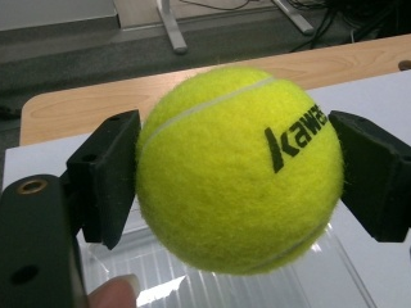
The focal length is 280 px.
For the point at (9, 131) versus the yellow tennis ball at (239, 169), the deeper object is the point at (9, 131).
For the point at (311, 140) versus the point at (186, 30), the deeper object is the point at (186, 30).
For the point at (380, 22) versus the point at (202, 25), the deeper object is the point at (202, 25).
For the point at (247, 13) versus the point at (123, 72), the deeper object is the point at (247, 13).
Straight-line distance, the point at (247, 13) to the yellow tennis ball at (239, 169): two hundred centimetres.
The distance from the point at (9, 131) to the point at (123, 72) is fifty-six centimetres.
